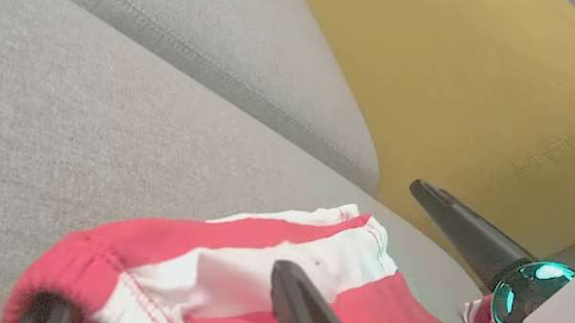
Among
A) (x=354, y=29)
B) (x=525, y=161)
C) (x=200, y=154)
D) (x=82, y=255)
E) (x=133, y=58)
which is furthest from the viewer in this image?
(x=354, y=29)

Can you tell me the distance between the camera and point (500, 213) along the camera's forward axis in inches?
30.33

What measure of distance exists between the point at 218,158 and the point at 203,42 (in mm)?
274

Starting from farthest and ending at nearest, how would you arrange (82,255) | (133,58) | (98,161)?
1. (133,58)
2. (98,161)
3. (82,255)

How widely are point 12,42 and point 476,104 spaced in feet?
2.361

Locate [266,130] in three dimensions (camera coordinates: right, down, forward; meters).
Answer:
(-0.018, -0.026, 0.408)

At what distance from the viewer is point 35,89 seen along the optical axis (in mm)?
192

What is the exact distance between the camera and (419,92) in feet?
2.871

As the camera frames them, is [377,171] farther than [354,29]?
No

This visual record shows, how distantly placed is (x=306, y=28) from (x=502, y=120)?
0.336 m

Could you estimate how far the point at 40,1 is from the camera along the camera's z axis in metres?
0.258

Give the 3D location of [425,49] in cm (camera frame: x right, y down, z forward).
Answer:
(22.7, -18.7, 91.6)

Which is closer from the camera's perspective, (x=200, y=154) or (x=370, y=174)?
(x=200, y=154)

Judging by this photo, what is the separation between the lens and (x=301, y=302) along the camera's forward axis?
0.090 meters

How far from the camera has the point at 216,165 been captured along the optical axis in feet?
0.895

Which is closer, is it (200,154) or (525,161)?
(200,154)

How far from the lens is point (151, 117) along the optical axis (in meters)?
0.254

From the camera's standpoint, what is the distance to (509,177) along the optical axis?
744mm

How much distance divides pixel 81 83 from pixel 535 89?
695 millimetres

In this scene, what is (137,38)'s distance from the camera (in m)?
0.471

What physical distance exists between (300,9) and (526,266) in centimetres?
75.7

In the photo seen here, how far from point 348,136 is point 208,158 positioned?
1.501 feet

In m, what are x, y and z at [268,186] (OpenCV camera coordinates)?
(-0.012, 0.016, 0.307)
